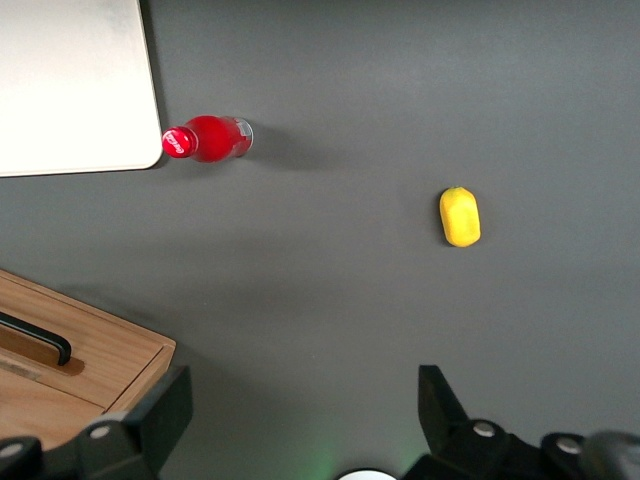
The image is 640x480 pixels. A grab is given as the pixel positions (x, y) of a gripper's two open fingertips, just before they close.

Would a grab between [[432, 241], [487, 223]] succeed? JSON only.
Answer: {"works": true}

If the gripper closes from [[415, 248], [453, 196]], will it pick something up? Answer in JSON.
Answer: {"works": false, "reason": "finger_hits_object"}

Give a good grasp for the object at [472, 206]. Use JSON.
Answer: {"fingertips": [[433, 220], [479, 211]]}

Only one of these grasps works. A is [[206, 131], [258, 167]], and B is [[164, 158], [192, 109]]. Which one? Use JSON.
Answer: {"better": "B", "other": "finger_hits_object"}

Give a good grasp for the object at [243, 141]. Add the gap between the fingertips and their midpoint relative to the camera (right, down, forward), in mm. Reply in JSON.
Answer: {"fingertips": [[159, 130], [212, 165]], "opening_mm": 61, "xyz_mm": [-136, -91, 377]}

